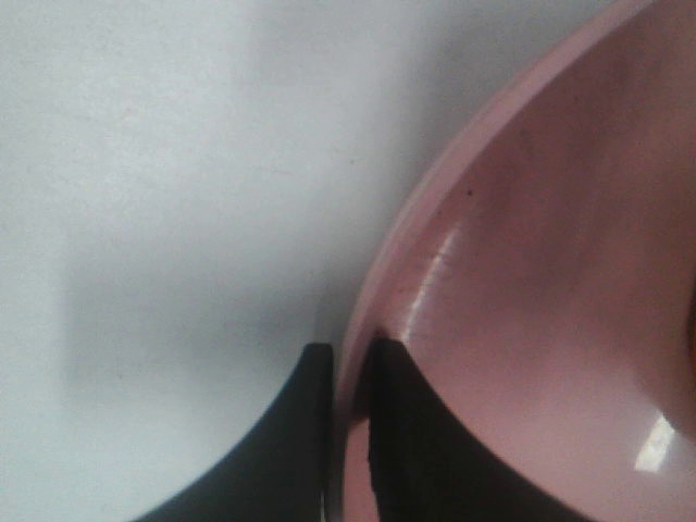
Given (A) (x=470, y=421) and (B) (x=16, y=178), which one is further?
(A) (x=470, y=421)

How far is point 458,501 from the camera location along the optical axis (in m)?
0.064

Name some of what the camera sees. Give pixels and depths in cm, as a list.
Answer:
- round pink plate (544, 273): 11.5 cm

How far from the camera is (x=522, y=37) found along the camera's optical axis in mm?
107

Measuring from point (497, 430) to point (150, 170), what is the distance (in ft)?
0.310

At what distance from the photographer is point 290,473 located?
7.0cm

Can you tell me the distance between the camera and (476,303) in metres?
0.115

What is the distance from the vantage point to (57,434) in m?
0.119

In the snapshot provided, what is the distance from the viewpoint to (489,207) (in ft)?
0.356

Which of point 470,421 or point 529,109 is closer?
point 529,109

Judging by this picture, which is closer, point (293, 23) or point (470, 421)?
point (293, 23)

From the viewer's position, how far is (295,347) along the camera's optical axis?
12.0cm

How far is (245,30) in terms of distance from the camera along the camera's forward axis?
10.0 centimetres

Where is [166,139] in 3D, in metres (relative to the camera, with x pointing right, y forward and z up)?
(-0.035, 0.104, 0.019)

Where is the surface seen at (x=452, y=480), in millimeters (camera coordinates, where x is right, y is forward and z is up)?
(13, 69, -30)

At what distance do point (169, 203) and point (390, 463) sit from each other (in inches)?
2.51

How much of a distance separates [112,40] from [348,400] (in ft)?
0.268

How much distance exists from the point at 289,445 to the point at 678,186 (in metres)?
0.093
